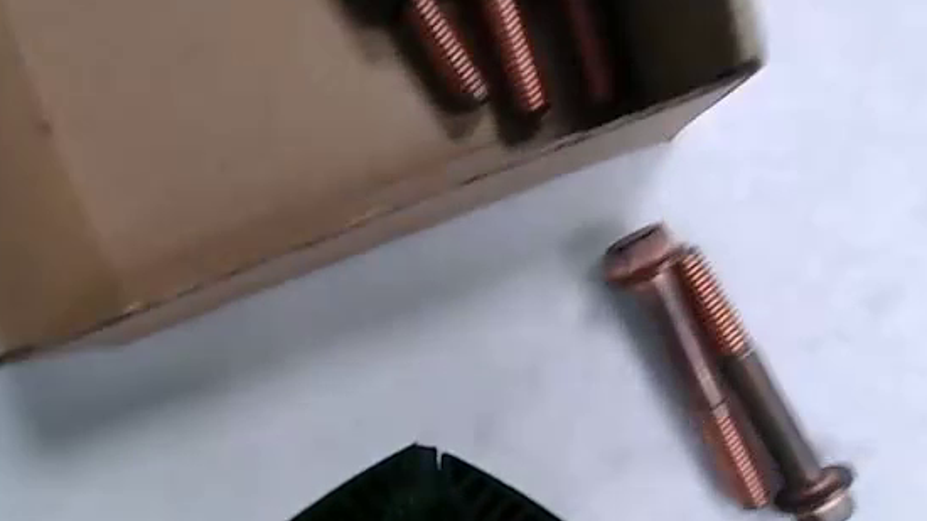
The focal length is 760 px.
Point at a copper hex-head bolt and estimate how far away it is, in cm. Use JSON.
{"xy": [639, 262], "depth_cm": 18.5}
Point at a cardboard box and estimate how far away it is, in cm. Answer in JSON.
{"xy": [172, 135], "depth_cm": 19.2}
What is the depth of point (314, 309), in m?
0.20
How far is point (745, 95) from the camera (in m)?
0.19
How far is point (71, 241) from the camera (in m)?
0.18
